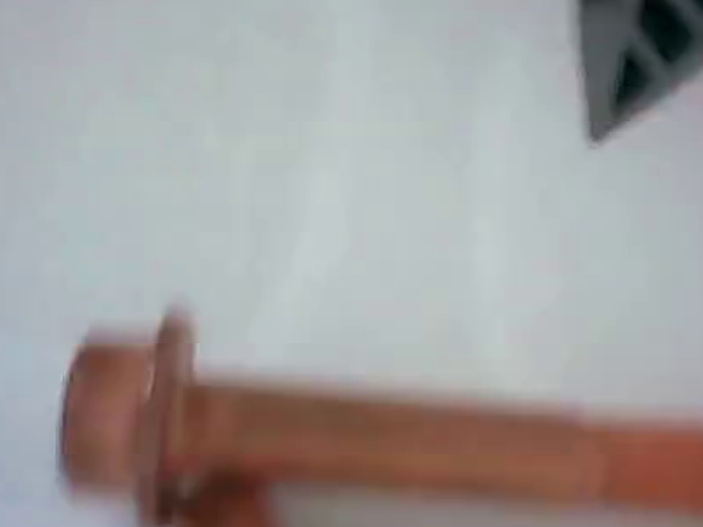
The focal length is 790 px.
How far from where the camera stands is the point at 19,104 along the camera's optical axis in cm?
15.0

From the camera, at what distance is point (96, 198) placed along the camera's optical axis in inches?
6.27

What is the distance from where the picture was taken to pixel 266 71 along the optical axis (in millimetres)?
150

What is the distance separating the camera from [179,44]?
147 millimetres

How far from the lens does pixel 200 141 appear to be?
0.155 m

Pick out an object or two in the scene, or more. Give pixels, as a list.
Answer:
- crosswise bolt (450,453)

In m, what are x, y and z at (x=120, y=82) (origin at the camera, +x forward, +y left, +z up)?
(0.149, 0.044, 0.035)

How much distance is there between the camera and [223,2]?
0.145 metres

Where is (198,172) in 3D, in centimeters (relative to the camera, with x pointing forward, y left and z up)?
(15.8, 3.1, 1.8)

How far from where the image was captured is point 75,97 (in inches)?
5.90

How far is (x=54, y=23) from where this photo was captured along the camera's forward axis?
14.4 cm
